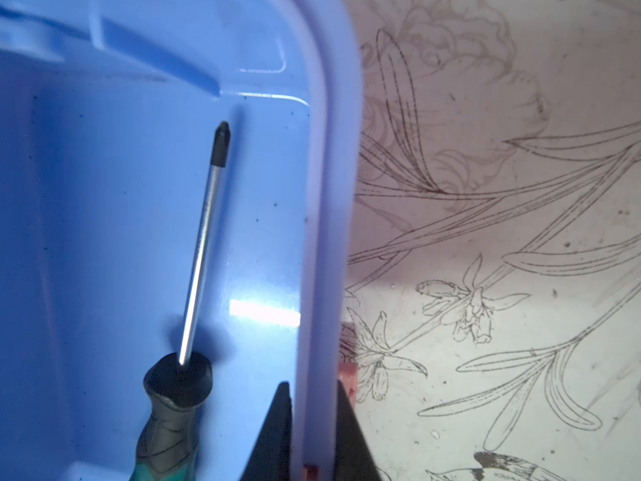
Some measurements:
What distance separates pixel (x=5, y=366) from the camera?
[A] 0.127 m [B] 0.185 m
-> [A] 0.127 m
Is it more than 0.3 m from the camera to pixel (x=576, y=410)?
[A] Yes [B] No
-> [B] No
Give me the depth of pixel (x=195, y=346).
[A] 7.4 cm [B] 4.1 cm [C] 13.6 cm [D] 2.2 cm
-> [C] 13.6 cm
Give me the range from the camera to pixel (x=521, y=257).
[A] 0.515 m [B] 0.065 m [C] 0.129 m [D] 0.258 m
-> [C] 0.129 m
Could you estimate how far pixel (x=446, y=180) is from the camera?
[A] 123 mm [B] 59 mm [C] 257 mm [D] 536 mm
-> [A] 123 mm
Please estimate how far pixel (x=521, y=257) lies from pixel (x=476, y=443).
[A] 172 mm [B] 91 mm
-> [B] 91 mm
